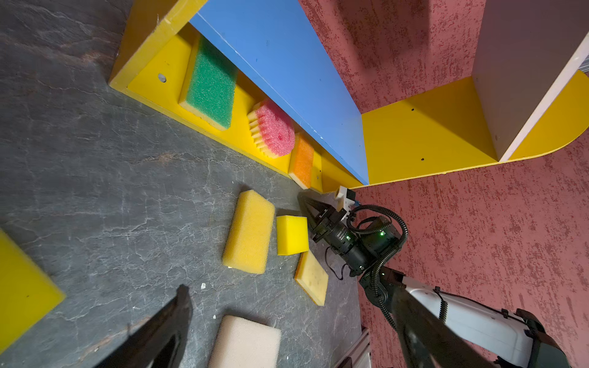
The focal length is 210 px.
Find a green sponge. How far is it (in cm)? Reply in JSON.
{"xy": [207, 92], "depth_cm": 28.9}
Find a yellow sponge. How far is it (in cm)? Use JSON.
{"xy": [248, 240], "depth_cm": 31.6}
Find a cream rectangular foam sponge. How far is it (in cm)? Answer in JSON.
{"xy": [248, 341], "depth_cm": 28.6}
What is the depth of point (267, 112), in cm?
37.4
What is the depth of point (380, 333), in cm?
74.3
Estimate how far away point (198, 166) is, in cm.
29.5
